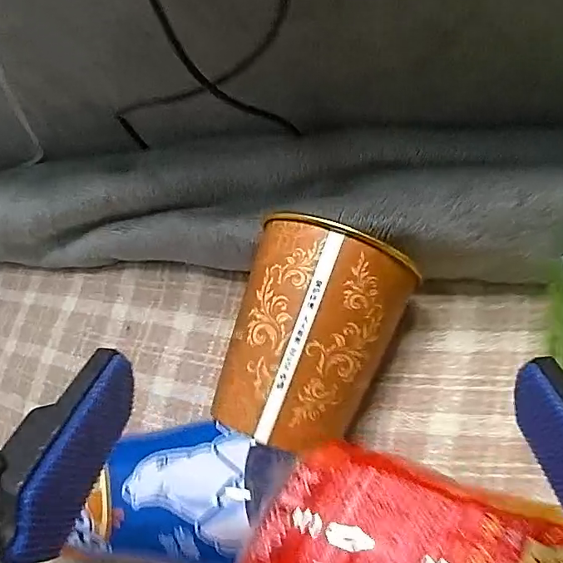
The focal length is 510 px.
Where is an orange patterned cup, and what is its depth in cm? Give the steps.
Pixel: (326, 295)
Endpoints: (281, 448), (350, 228)
Size in pixels = √((350 − 281)² + (448 − 228)²) = 231 px
True size ≈ 8.5 cm
Distance = focal length × true size ÷ size in pixels = 510 × 8.5 ÷ 231 = 18.8 cm
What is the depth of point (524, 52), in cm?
16.6
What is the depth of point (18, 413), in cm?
28.0
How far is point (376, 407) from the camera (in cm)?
21.7
